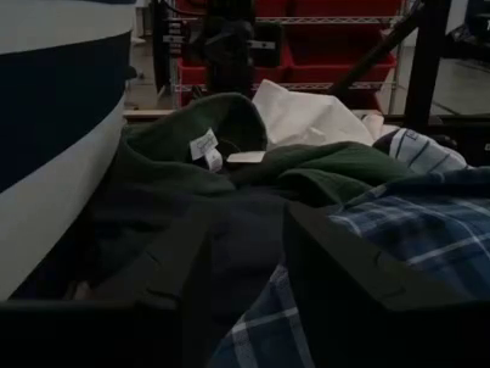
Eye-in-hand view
**Are the jaws located right of the green garment @ <324, 174> in this frame?**
No.

**Which way, left or right, should the white label @ <213, 156> be dragged across the image to reach the green garment @ <324, 174>?**
right

**After a forward step of 60 cm, would the gripper's fingertips sit short of the white label @ <213, 156>?**
No.

